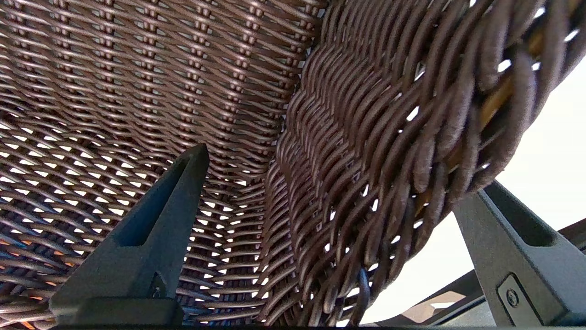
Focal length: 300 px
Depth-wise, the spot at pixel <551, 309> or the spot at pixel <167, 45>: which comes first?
the spot at pixel <551, 309>
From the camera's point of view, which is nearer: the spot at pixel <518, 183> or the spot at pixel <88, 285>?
the spot at pixel <88, 285>
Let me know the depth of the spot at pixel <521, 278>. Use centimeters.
7.4 centimetres
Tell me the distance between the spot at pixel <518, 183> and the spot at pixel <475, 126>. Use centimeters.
18.2 centimetres
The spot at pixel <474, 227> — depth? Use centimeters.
9.4 centimetres
